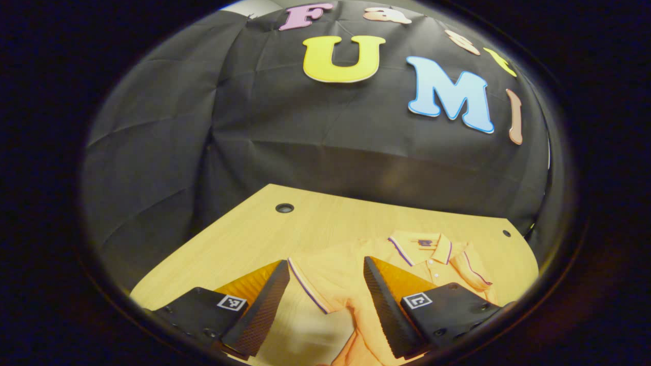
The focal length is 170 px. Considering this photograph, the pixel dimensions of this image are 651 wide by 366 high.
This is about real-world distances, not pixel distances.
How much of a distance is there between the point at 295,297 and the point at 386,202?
49.7 centimetres

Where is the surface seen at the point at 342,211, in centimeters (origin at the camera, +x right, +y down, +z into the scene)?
(5.3, 10.2, 49.9)

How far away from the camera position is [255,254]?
11.51 inches

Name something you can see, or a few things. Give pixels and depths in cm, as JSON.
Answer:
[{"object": "table", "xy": [238, 239], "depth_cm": 32.7}]

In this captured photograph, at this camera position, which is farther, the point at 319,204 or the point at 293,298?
the point at 319,204

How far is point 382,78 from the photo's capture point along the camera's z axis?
0.448 meters

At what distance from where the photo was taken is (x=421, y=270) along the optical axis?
0.832 feet

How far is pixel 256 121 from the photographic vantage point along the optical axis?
2.039 ft

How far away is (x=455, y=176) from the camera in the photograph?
480 millimetres

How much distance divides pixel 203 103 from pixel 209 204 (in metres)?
0.644

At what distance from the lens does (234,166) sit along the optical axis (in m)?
0.726

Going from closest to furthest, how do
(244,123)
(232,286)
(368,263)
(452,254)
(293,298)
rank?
(232,286) < (368,263) < (293,298) < (452,254) < (244,123)

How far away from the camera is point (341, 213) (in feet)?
1.614

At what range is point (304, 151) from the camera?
0.615m

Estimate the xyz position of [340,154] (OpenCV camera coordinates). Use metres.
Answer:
(0.056, -0.117, 0.583)

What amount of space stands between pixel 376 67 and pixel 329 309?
782mm

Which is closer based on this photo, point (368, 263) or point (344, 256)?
point (368, 263)

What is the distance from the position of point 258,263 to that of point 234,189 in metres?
0.631
